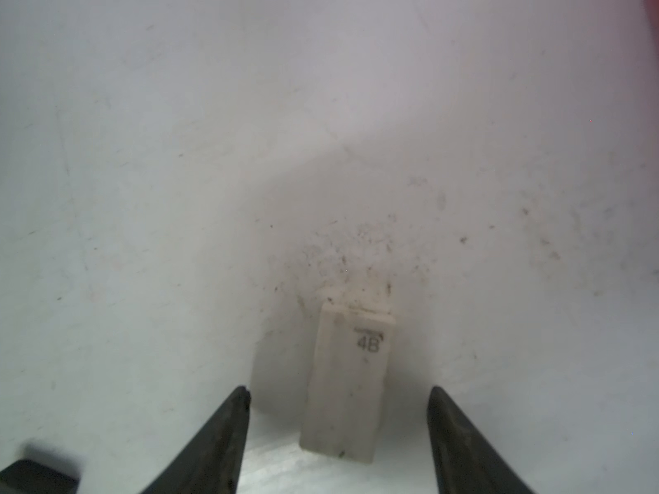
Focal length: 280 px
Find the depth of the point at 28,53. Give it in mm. Somewhere near 104 millimeters.
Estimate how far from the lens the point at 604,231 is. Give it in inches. The depth is 3.6 inches.
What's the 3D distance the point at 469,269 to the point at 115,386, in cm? Best guess: 13.4 centimeters.
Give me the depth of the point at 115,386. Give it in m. Depth: 0.104 meters.
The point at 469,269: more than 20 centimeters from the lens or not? nope
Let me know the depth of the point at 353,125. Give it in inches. Somewhere near 3.8 inches.
